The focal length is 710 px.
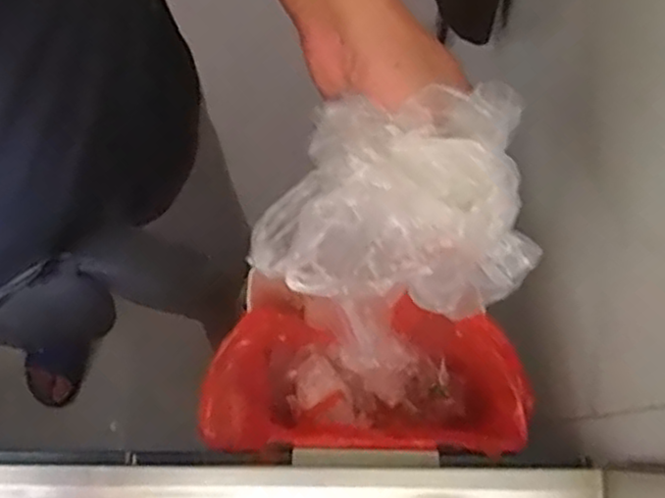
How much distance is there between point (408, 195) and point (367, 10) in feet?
0.345

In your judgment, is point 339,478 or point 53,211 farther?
point 339,478

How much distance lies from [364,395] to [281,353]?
3.62 inches

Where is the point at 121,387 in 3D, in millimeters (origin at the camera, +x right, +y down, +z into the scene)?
(-369, 242, 1233)

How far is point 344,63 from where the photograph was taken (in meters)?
0.411

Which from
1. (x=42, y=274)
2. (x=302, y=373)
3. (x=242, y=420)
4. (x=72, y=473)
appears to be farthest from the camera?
(x=302, y=373)

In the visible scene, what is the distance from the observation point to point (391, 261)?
409 millimetres

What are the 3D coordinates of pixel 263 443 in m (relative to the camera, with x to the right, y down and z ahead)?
(-0.054, 0.152, 0.551)

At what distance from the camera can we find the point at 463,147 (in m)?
0.374

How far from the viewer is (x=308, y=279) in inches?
15.34

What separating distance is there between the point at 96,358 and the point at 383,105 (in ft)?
3.216

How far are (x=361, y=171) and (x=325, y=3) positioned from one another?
9.9 centimetres

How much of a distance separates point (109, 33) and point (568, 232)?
0.446m

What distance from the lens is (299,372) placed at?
67.4cm

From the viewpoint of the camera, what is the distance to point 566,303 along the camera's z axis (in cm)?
61.0

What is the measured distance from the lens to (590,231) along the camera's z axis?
0.589 m

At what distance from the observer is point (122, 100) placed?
0.310 m

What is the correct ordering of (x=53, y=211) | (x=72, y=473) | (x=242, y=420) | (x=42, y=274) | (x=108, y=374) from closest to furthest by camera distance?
(x=53, y=211)
(x=42, y=274)
(x=72, y=473)
(x=242, y=420)
(x=108, y=374)

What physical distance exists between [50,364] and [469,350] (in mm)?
882

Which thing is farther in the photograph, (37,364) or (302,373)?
(37,364)

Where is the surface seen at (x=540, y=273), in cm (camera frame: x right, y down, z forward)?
(18.8, 2.3, 63.8)

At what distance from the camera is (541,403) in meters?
0.609

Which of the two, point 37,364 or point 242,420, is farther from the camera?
point 37,364
